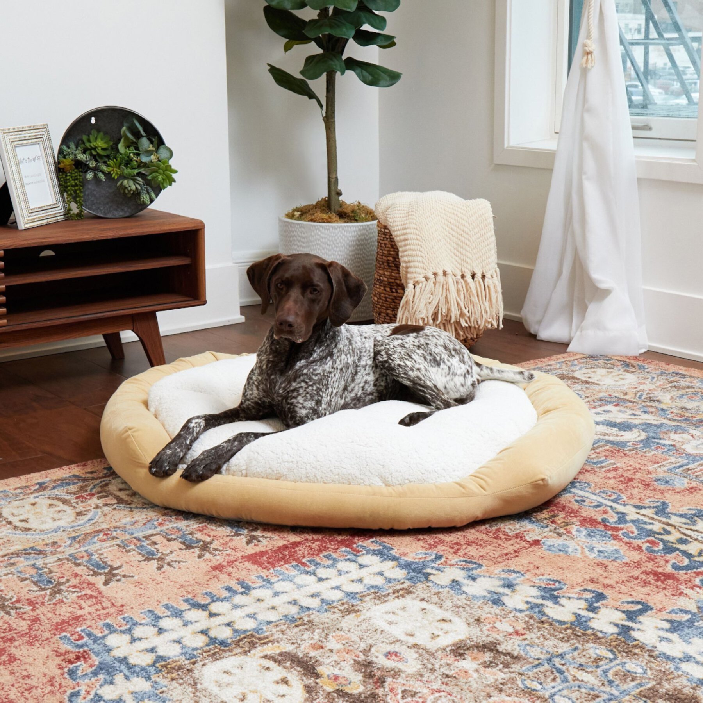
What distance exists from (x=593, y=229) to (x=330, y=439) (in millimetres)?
2031

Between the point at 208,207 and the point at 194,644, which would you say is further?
the point at 208,207

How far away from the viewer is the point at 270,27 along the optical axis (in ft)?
13.9

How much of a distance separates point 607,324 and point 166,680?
2747 millimetres

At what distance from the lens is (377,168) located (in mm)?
5195

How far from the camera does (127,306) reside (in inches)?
131

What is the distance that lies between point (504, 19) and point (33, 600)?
139 inches

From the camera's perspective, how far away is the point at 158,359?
342 cm

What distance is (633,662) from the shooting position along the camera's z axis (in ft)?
5.05

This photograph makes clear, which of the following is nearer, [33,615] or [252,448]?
[33,615]

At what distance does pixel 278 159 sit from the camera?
476cm

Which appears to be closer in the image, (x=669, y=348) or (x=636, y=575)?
(x=636, y=575)

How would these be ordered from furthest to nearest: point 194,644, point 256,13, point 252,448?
1. point 256,13
2. point 252,448
3. point 194,644

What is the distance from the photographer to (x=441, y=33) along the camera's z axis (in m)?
4.67

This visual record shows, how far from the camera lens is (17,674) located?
1.52 m

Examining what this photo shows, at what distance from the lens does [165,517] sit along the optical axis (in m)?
2.19

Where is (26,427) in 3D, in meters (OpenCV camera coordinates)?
(-1.06, 0.25, 2.93)

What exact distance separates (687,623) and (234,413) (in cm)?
133

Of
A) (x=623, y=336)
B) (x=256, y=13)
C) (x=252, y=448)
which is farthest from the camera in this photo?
(x=256, y=13)

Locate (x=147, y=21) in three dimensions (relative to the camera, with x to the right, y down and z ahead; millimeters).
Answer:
(-883, -1429, 3871)

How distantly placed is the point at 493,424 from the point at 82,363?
2021 millimetres

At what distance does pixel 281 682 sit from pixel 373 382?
4.10 feet

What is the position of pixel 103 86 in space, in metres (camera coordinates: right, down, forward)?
(-1.05, -1.12, 3.79)
